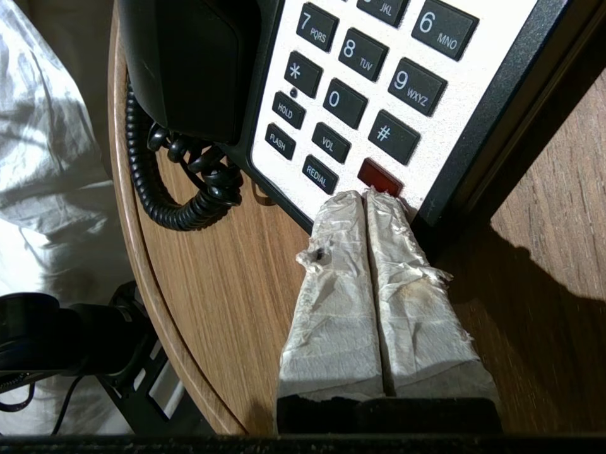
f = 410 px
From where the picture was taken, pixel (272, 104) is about 14.8 cm away.
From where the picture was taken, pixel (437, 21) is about 9.7 cm away.
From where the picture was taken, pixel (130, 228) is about 31.7 cm away.
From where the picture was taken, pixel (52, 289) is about 58.0 cm away.
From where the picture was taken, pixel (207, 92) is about 15.3 cm away.
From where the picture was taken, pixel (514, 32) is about 8.6 cm away.
